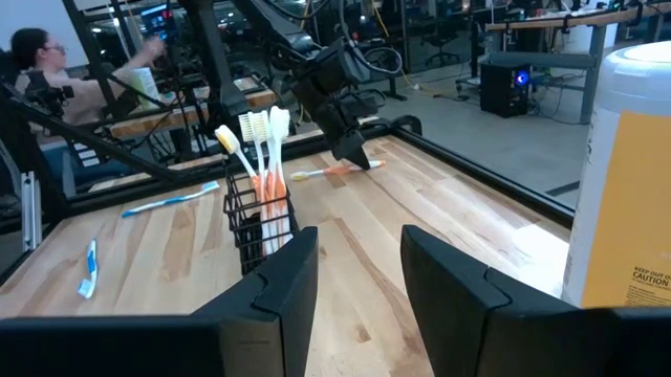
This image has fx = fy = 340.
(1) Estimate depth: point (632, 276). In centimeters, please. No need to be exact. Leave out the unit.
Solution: 22
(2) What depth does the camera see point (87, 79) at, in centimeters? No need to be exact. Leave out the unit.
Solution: 172
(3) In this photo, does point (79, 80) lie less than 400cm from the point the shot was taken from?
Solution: yes
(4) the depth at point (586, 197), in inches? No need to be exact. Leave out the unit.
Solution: 9
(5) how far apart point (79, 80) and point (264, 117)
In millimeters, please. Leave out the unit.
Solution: 1868
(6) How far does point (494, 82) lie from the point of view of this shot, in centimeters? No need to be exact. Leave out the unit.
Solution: 320
